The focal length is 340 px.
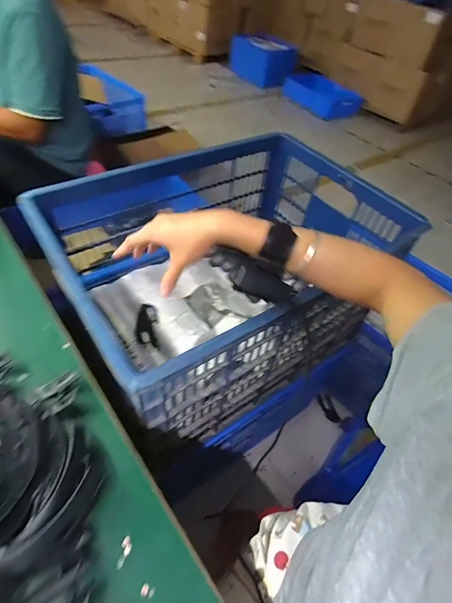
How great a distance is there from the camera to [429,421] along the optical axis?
0.193 m

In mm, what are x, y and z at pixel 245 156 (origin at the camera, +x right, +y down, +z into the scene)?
(50, -376, 887)

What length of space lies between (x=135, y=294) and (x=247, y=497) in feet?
2.210

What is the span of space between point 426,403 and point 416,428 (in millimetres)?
17

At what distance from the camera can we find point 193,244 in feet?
1.284

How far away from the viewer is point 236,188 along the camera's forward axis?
0.920 m

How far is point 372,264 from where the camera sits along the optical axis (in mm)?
354

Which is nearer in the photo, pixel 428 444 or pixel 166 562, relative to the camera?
pixel 428 444

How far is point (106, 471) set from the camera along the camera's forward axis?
1.245 ft

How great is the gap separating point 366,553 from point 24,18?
113.0cm

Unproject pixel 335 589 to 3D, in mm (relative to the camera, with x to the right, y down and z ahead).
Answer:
(78, 205, 243)

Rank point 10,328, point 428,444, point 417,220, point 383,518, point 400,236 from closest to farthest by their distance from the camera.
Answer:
point 428,444, point 383,518, point 10,328, point 417,220, point 400,236

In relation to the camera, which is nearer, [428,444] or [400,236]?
[428,444]

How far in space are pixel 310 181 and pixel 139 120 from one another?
1.570 meters

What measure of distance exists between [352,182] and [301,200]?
0.191 meters

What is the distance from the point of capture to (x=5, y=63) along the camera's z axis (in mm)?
855

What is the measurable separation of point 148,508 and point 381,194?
72.3cm

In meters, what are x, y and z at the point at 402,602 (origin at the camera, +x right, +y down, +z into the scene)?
(0.099, 0.169, 0.191)

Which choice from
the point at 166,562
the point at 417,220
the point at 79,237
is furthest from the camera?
the point at 79,237

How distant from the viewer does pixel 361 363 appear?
1.068 m

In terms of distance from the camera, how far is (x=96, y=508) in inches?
14.12

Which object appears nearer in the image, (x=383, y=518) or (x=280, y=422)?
(x=383, y=518)

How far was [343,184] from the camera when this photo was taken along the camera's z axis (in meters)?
0.803
